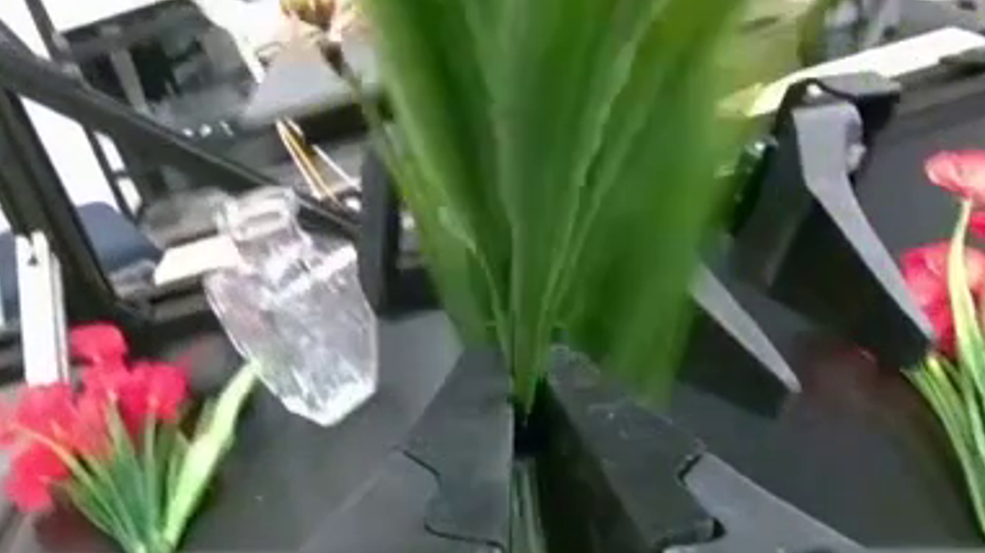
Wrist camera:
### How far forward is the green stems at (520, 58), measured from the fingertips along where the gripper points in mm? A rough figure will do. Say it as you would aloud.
Nine millimetres

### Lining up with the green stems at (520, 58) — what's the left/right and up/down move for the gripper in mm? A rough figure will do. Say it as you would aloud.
Left by three millimetres / up by forty millimetres

